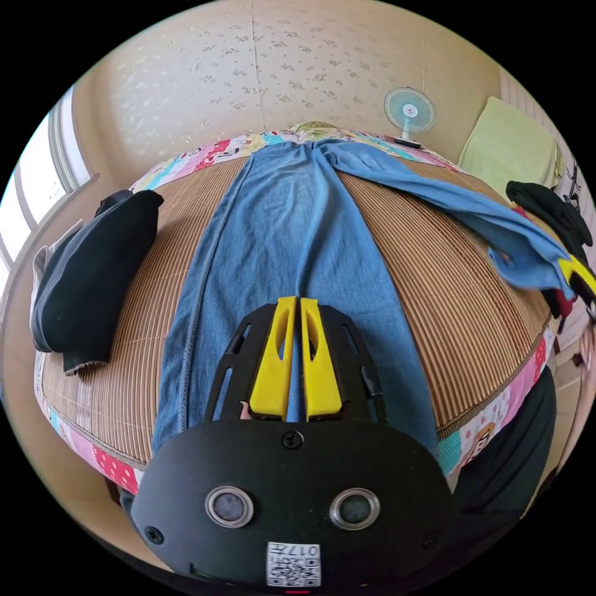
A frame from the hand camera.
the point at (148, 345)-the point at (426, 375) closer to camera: The point at (426, 375)
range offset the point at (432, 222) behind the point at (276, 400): 19.6 cm
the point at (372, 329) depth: 15.5 cm
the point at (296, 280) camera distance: 18.9 cm
